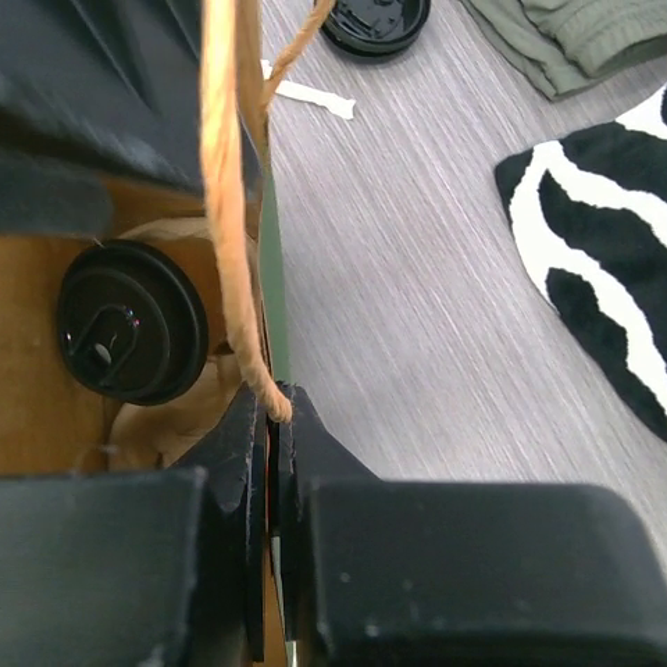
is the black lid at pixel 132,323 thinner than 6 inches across yes
